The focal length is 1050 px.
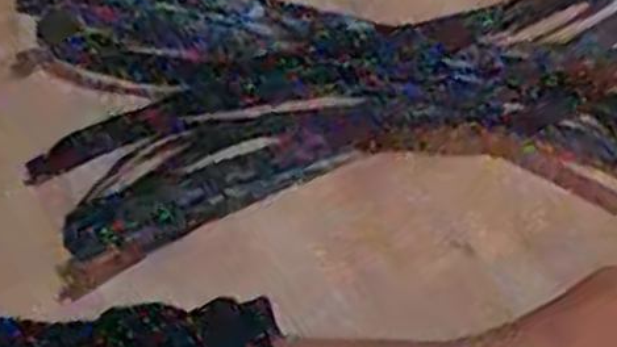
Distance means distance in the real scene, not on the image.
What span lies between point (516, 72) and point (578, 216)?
77mm

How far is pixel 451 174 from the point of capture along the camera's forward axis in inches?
19.27

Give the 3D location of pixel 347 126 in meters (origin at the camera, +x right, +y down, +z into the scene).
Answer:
(0.019, -0.022, 0.496)

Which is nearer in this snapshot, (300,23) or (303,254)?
(303,254)

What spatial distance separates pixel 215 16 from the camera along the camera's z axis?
0.51 meters

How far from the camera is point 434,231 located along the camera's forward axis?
0.48m

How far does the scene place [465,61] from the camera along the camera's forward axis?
512 millimetres

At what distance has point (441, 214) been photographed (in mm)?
483

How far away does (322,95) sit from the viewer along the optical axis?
1.647ft

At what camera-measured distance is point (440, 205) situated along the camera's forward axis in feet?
1.59

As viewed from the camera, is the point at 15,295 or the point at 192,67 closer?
the point at 15,295

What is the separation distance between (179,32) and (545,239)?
19.9 centimetres

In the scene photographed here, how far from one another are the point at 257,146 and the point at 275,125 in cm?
1.4

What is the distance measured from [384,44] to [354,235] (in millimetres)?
101

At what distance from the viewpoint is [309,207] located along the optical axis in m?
0.48

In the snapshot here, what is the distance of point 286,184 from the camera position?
0.48m

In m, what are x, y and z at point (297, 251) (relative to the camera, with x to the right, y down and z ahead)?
(-0.005, 0.035, 0.471)

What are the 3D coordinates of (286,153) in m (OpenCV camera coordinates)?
(-0.010, -0.009, 0.489)

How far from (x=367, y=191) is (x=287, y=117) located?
5.2 centimetres

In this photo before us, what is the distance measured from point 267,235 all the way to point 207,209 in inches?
1.19
